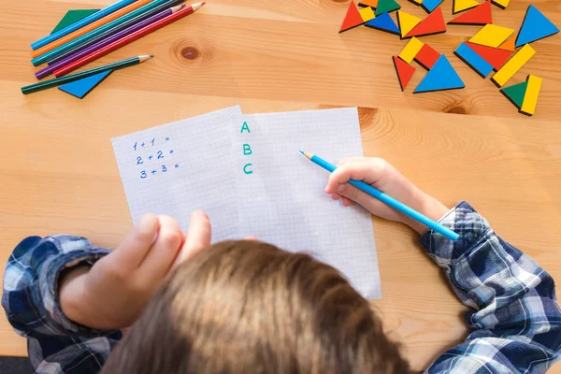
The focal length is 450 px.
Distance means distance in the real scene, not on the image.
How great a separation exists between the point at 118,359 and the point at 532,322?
520mm

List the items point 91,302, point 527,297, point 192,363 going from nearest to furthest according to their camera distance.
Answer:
point 192,363
point 91,302
point 527,297

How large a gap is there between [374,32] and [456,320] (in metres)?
0.44

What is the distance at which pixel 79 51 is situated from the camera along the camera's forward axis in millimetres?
650

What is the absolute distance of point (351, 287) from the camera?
0.44 m

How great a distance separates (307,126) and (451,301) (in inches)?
12.6

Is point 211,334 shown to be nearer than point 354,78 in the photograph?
Yes

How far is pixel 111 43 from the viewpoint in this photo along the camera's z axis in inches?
25.7

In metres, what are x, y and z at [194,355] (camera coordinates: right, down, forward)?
(-0.07, 0.13, 0.36)

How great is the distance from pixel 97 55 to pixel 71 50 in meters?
0.04

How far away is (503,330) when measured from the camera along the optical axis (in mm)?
614

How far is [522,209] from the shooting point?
0.66 m

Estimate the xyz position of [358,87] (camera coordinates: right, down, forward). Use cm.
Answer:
(12, -15, 68)

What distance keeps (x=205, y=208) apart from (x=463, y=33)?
0.48 metres

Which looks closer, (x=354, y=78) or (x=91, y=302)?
(x=91, y=302)

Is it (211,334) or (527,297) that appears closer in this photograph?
(211,334)

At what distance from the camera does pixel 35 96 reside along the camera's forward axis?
2.11ft

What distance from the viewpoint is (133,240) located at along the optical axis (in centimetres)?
49

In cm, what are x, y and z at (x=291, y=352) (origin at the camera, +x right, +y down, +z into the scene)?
(1, 13, 36)

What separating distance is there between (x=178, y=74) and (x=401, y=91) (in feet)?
1.10

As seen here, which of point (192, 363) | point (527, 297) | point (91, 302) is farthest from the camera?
point (527, 297)

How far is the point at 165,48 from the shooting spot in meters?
0.67

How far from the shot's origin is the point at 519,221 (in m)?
0.66
